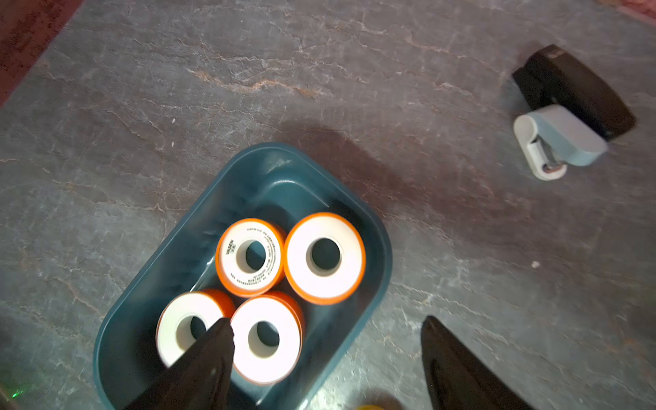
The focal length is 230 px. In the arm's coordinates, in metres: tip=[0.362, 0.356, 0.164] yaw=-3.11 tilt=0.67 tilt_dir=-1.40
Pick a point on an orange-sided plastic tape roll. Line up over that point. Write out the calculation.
Orange-sided plastic tape roll: at (324, 286)
Where the gripper would land: (337, 292)
Error right in the picture ≈ -0.010 m
Error up in the picture ≈ 0.004 m
Picture right, in the arm's axes = (cos(yaw), sin(yaw)) = (cos(-3.11), sin(-3.11)) = (-1.000, -0.032)
Picture up, in the arm's axes = (-sin(yaw), cos(yaw)) = (0.032, -1.000)
Move = error right · picture right + error up · picture up = -0.010 · (-1.000, -0.032) + 0.004 · (0.032, -1.000) = (0.010, -0.004) m
Goal = tip + move = (0.362, 0.356) + (0.010, -0.004) = (0.372, 0.352) m
Distance to move = √(0.010² + (-0.004)²) = 0.011 m
Lined up already (within 0.02 m)? 0.011 < 0.02, so yes
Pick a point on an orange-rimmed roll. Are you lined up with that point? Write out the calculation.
Orange-rimmed roll: at (247, 282)
Where the gripper would land: (337, 292)
Error right in the picture ≈ -0.089 m
Error up in the picture ≈ 0.002 m
Picture right, in the arm's axes = (cos(yaw), sin(yaw)) = (cos(-3.11), sin(-3.11)) = (-1.000, -0.032)
Picture up, in the arm's axes = (-sin(yaw), cos(yaw)) = (0.032, -1.000)
Move = error right · picture right + error up · picture up = -0.089 · (-1.000, -0.032) + 0.002 · (0.032, -1.000) = (0.089, 0.001) m
Goal = tip + move = (0.362, 0.356) + (0.089, 0.001) = (0.451, 0.357) m
Distance to move = √(0.089² + 0.001²) = 0.089 m
Lined up (within 0.02 m)? 0.089 ≥ 0.02, so no
